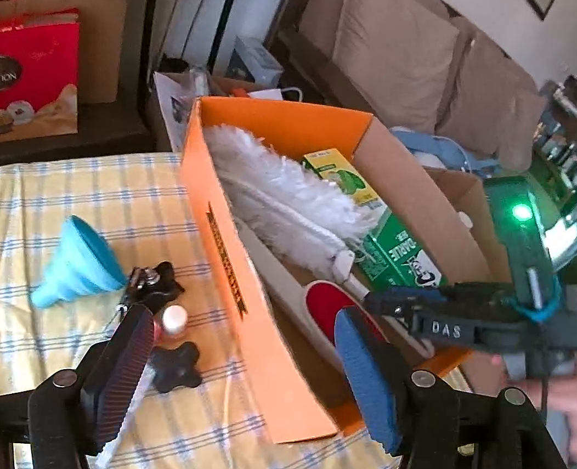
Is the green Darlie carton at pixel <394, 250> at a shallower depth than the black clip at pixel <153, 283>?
nope
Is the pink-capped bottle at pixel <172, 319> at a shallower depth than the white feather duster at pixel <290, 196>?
yep
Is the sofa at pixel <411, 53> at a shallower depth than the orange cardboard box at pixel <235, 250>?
nope
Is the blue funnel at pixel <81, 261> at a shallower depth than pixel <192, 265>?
yep
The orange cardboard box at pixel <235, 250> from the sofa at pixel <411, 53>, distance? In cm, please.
100.8 cm
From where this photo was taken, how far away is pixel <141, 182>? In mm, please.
321 mm
